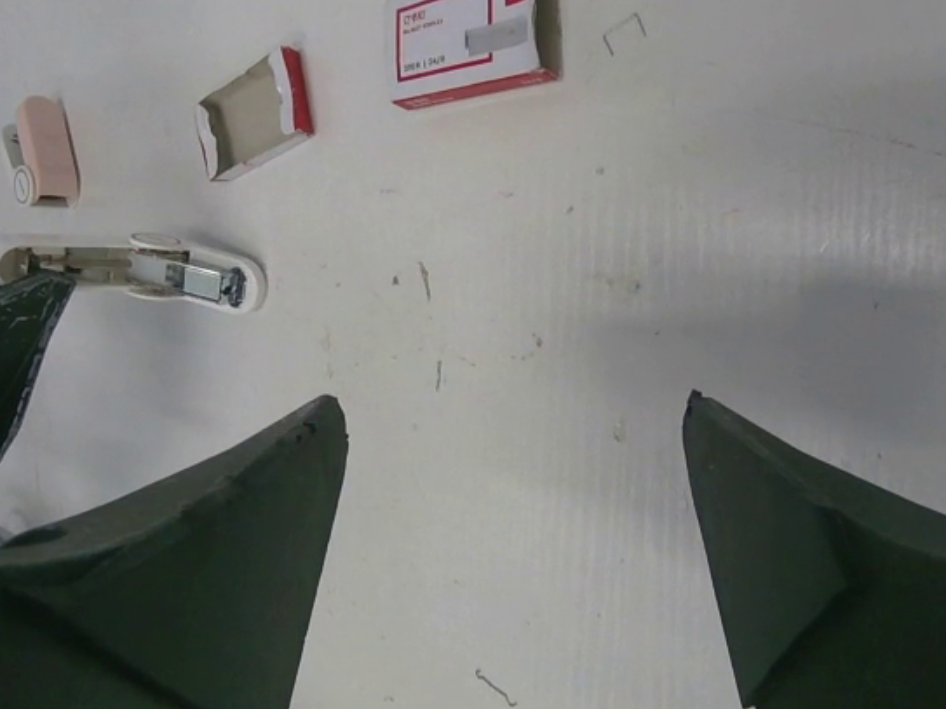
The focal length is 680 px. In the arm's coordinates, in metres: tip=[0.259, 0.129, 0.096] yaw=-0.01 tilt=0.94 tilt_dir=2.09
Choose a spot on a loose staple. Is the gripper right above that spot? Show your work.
Loose staple: at (624, 33)
Where the gripper would land: (663, 362)
Error right in the image ≈ -0.015 m
Error up in the image ≈ 0.102 m
Image right, in the arm's axes = (cos(yaw), sin(yaw)) = (cos(-0.01), sin(-0.01)) = (1.000, -0.010)
Image up, in the arm's axes = (-sin(yaw), cos(yaw)) = (0.010, 1.000)
Move = error right * image right + error up * image up = -0.015 * (1.000, -0.010) + 0.102 * (0.010, 1.000) = (-0.014, 0.102) m
Goal = tip + move = (0.259, 0.129) + (-0.014, 0.102) = (0.245, 0.231) m
Distance to move = sqrt((-0.014)^2 + 0.102^2) = 0.103 m
Lined up (within 0.02 m)? 0.103 >= 0.02, so no
